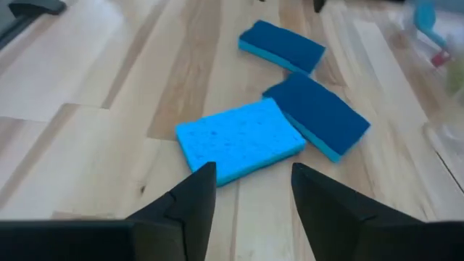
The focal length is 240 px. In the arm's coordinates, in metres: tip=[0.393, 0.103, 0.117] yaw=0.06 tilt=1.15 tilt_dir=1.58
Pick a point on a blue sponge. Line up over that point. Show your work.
Blue sponge: at (330, 125)
Spot straight below the gripper: (230, 247)
Error right in the image ≈ 0.099 m
Error up in the image ≈ 0.112 m
Image right, in the arm's axes = (cos(yaw), sin(yaw)) = (cos(0.06), sin(0.06)) = (0.998, 0.060)
Image up, in the arm's axes = (-sin(yaw), cos(yaw)) = (-0.060, 0.998)
Move = error right * image right + error up * image up = 0.099 * (0.998, 0.060) + 0.112 * (-0.060, 0.998) = (0.092, 0.118) m
Target = tip + move = (0.393, 0.103) + (0.092, 0.118) = (0.485, 0.221) m
Distance to move = sqrt(0.092^2 + 0.118^2) = 0.150 m
Lined up to begin with (within 0.02 m)? 0.150 >= 0.02, so no
